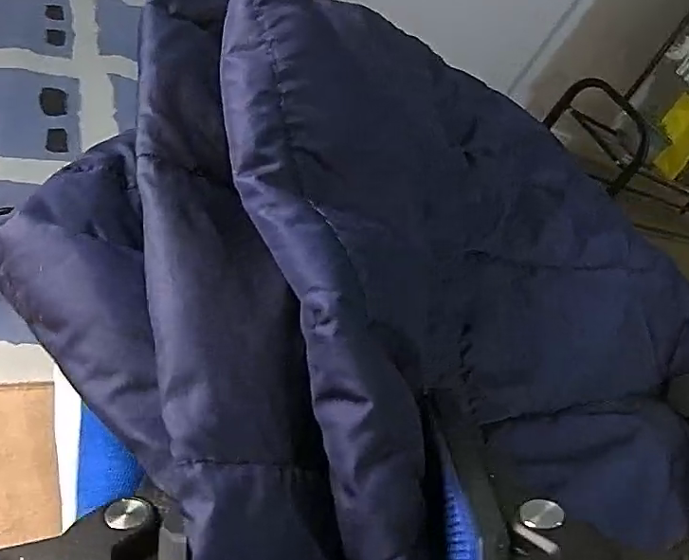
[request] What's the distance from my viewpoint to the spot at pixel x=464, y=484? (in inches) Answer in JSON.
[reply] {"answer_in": 3.3}
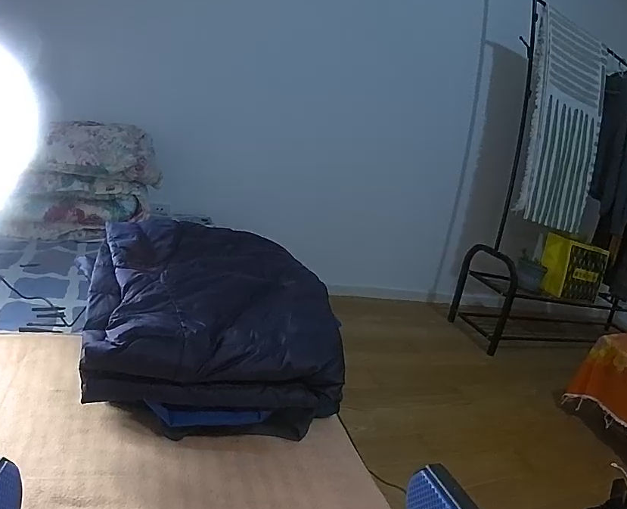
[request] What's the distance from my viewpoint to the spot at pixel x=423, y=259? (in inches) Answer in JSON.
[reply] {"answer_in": 87.6}
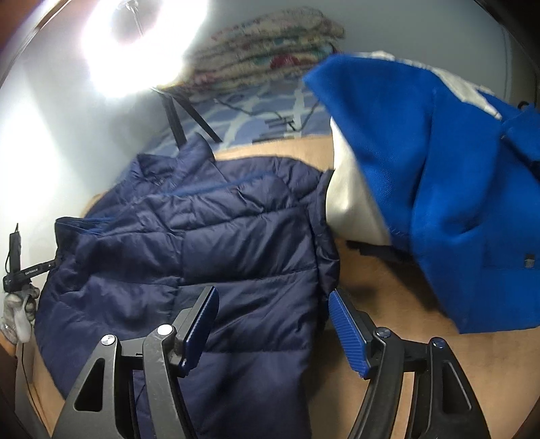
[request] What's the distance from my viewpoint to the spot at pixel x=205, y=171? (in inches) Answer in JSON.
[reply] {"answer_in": 10.6}
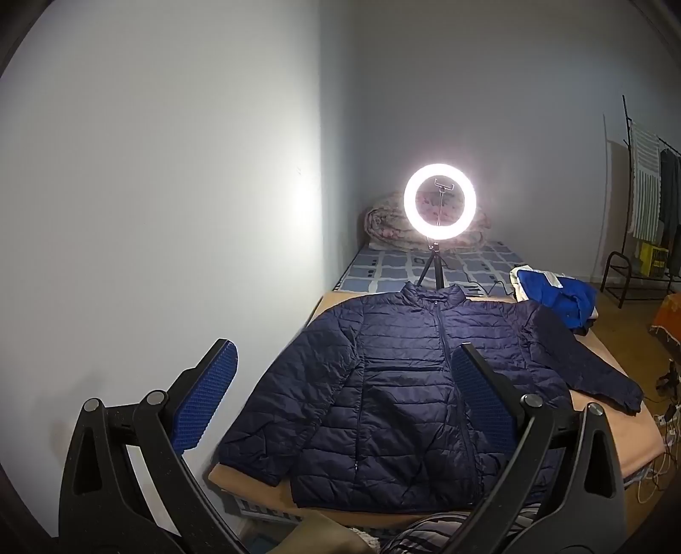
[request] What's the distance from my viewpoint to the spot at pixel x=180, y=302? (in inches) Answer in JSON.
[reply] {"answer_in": 12.8}
